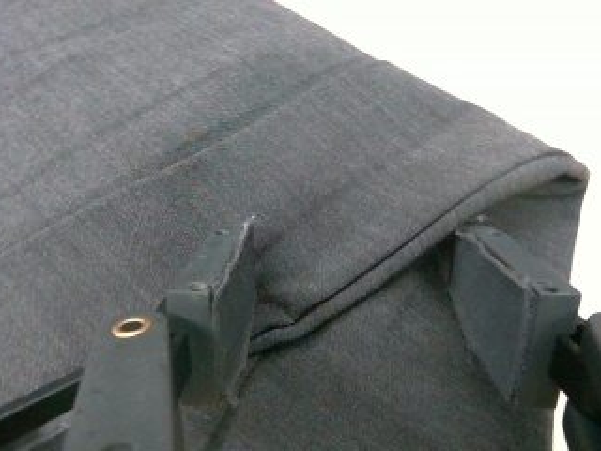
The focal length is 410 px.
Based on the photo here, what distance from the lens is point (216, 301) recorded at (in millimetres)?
70

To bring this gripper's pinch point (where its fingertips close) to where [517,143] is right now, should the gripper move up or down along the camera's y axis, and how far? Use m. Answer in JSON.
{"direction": "up", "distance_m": 0.026}

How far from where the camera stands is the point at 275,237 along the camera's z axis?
0.103 metres

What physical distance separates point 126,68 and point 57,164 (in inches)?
1.82

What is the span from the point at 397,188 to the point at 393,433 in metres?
0.055

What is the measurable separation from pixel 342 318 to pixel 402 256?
0.77 inches

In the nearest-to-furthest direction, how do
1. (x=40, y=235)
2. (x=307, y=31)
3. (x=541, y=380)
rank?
(x=541, y=380) < (x=40, y=235) < (x=307, y=31)

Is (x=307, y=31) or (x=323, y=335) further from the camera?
(x=307, y=31)

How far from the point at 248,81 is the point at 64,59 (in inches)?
3.20

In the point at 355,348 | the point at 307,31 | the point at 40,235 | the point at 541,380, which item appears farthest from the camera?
the point at 307,31

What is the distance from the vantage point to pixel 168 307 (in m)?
0.070

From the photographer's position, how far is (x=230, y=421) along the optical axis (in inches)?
3.54

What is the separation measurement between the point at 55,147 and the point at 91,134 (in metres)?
0.012

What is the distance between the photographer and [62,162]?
13.0 cm

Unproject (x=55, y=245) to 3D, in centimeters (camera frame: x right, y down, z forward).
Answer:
(-6.6, 0.5, 11.2)

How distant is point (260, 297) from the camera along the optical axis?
0.097 meters

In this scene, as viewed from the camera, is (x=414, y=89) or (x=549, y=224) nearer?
(x=549, y=224)

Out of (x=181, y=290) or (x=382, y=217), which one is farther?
(x=382, y=217)

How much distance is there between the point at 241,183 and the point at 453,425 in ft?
0.253

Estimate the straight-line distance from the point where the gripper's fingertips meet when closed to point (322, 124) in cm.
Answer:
3.7

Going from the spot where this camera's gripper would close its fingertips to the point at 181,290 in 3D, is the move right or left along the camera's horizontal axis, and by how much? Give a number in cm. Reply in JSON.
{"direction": "left", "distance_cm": 3.4}

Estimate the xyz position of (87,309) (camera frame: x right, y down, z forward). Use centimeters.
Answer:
(-5.3, 2.1, 10.4)

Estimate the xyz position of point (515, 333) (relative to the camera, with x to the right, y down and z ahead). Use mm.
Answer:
(37, 19, 68)

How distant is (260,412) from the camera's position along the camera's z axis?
89 mm

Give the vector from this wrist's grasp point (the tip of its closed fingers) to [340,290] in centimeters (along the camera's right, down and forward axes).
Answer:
(-0.5, 0.8, -2.1)

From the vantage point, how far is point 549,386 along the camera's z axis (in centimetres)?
6.7

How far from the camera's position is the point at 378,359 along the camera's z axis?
8.9 cm
